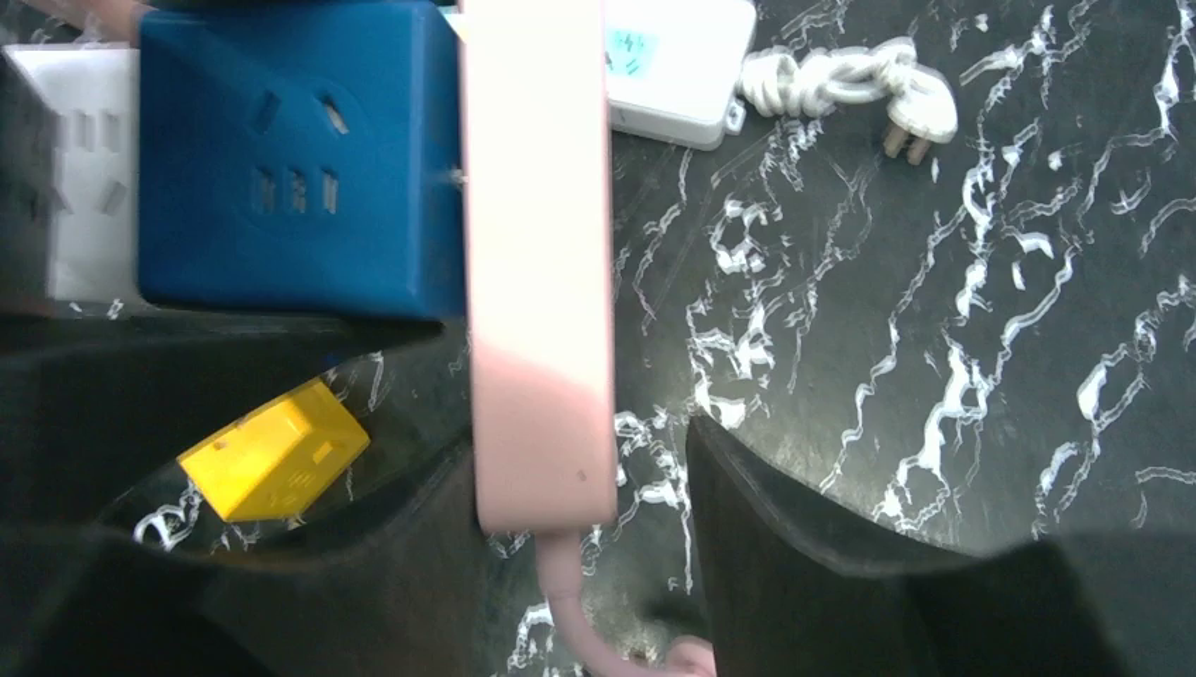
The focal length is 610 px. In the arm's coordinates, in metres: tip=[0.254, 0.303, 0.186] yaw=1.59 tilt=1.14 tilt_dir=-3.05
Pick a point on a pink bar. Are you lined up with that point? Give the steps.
Pink bar: at (533, 62)
Spot straight below the gripper: (591, 422)
Gap right in the image ≈ -0.003 m
Gap up in the image ≈ 0.062 m
Image right, in the arm's axes = (cos(yaw), sin(yaw)) = (cos(1.59), sin(1.59)) = (-0.019, 1.000)
Image up, in the arm's axes = (-sin(yaw), cos(yaw)) = (-1.000, -0.019)
Move = gap right · image right + gap up · image up = -0.003 · (-0.019, 1.000) + 0.062 · (-1.000, -0.019) = (-0.062, -0.004) m
Target = tip + move = (0.254, 0.303) + (-0.062, -0.004) = (0.192, 0.299) m
Length of the move = √((-0.062)² + (-0.004)²) = 0.062 m
Lined up (within 0.02 m)? 0.062 ≥ 0.02, so no
